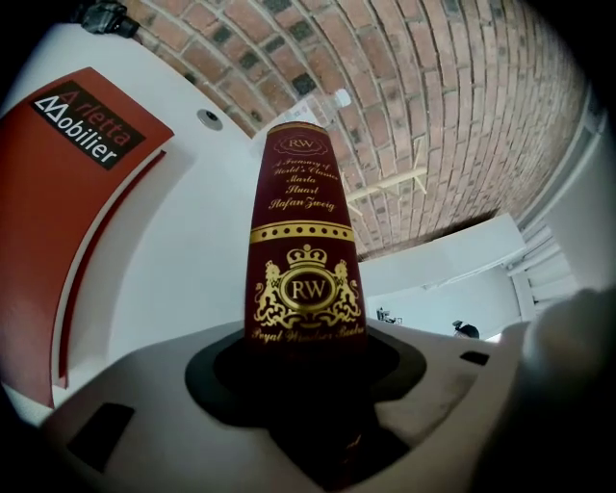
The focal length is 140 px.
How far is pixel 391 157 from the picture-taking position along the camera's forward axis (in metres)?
0.363

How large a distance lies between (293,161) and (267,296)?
8.5 cm

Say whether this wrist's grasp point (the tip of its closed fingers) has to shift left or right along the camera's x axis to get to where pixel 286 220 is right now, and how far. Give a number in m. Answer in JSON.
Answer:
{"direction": "left", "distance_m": 0.019}

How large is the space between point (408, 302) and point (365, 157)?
1926 mm

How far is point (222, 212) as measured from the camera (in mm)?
184

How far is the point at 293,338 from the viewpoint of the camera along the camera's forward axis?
6.3cm

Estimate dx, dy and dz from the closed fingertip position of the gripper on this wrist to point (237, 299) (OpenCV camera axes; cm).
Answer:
(-9.4, 1.2, 5.8)

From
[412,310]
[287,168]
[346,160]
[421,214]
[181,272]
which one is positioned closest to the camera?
[287,168]

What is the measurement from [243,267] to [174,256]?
88 millimetres

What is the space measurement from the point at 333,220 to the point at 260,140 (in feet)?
0.937

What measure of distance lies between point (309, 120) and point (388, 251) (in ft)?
3.308

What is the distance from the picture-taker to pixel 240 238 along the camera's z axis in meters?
0.200

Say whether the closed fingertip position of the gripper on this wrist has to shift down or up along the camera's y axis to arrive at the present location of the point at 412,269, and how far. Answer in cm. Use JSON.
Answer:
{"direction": "down", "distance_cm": 7.2}

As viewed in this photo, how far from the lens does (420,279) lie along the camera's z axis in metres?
0.697

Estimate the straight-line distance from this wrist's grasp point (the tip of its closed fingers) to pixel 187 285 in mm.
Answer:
130

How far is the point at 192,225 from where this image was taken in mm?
141

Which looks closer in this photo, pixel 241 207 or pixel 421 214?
pixel 241 207

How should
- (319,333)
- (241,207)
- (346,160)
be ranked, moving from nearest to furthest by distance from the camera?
(319,333), (241,207), (346,160)

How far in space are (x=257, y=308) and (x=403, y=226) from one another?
86.2cm

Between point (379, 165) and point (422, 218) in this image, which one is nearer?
point (379, 165)

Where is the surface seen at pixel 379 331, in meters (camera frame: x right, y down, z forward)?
(0.043, 0.049, 0.073)

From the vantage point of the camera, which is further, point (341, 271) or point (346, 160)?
point (346, 160)

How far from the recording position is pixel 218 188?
0.185 m

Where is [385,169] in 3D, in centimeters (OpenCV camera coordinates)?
(25.9, -25.5, 40.5)

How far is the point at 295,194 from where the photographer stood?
82mm

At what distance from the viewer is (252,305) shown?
0.071 meters

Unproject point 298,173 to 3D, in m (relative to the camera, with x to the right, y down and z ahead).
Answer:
(-0.005, -0.047, 0.086)
